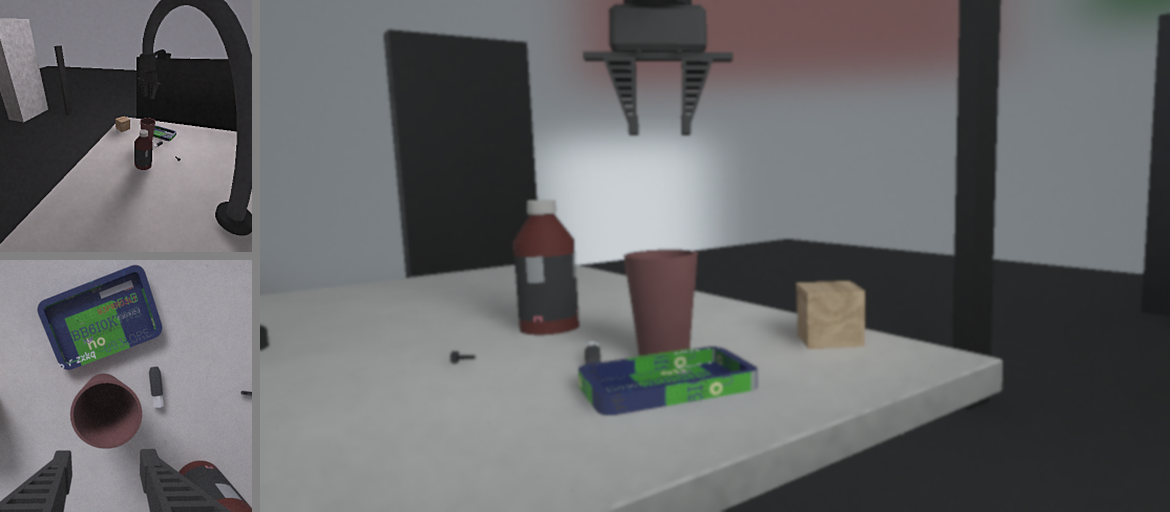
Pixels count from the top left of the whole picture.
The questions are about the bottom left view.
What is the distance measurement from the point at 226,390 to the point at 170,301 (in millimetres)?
133

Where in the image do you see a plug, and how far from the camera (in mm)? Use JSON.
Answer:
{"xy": [156, 386], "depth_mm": 341}

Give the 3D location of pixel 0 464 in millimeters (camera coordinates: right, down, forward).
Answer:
(-164, 103, 354)

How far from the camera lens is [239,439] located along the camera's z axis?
38.0 centimetres

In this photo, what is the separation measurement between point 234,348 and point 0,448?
12.64 inches

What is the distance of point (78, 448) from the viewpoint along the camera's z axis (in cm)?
36.0

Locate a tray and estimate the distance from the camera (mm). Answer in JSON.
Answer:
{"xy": [100, 317], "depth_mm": 326}

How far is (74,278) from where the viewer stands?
1.040ft

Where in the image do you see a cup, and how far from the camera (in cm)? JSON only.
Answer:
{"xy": [105, 412], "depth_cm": 33.6}

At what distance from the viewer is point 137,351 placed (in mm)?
342

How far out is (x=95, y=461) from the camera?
14.42 inches

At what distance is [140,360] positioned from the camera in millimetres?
345

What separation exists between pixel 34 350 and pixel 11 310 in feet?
0.169

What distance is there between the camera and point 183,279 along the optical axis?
33.0 centimetres

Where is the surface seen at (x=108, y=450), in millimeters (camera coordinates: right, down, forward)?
(-23, 84, 365)

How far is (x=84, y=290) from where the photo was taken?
30.7cm
